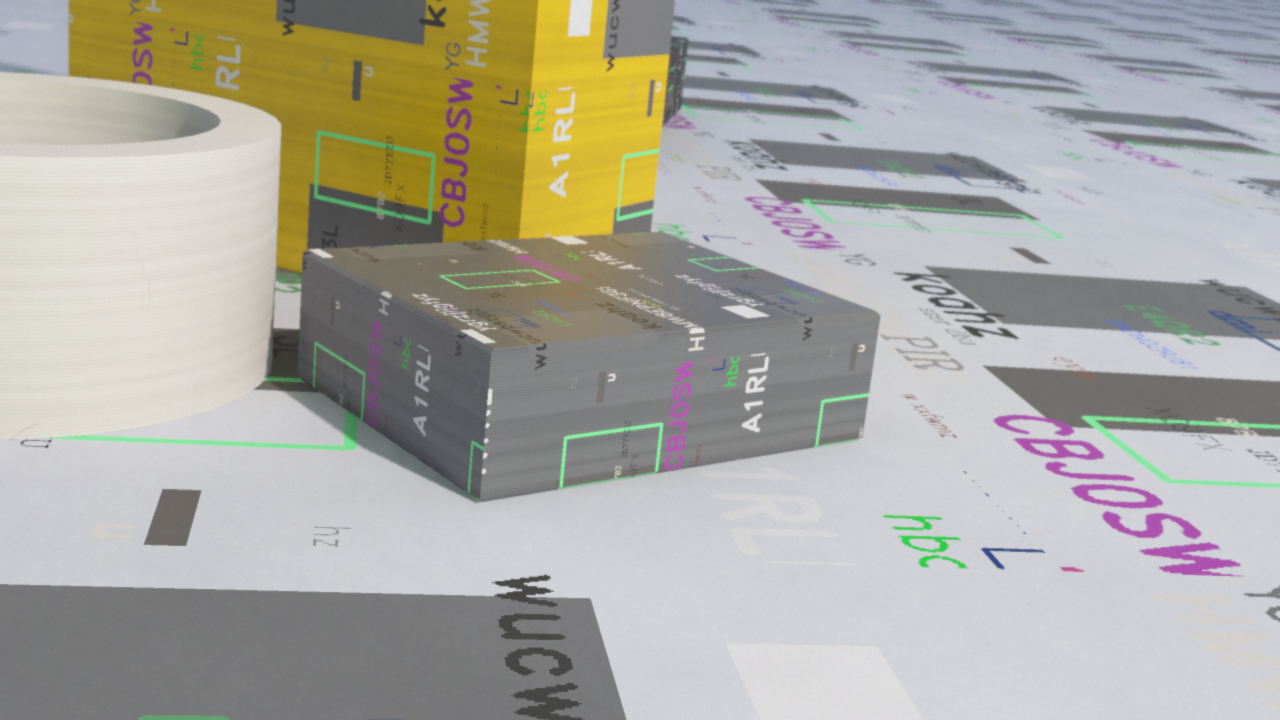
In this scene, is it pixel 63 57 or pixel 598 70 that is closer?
pixel 598 70

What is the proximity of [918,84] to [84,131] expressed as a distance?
757 mm

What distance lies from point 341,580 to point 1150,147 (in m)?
0.684

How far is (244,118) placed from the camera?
1.031 ft

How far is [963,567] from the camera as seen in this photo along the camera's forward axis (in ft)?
0.839

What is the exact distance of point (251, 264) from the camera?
0.296m

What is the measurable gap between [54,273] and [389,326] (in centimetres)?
5.6

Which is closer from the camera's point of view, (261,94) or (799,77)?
(261,94)

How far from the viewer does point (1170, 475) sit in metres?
0.311

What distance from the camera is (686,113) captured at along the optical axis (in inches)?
30.15

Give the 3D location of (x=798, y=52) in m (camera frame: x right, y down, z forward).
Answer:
(0.116, -0.225, 1.163)

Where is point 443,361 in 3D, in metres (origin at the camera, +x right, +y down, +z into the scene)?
(-0.033, 0.000, 0.266)

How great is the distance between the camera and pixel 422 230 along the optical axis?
1.220ft

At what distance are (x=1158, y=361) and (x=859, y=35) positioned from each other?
1.041m

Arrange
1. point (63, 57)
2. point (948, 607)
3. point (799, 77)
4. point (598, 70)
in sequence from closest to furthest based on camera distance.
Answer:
point (948, 607), point (598, 70), point (63, 57), point (799, 77)

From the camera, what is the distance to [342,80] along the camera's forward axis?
37.5 cm

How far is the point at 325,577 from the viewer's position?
8.99 inches

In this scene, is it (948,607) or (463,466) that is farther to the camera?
(463,466)

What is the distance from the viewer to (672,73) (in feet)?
2.349

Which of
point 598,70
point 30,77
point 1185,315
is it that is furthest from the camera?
point 1185,315

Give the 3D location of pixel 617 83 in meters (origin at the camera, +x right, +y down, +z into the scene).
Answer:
(-0.005, -0.066, 0.382)

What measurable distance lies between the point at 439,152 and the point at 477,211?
0.016m

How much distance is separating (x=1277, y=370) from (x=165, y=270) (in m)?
0.273
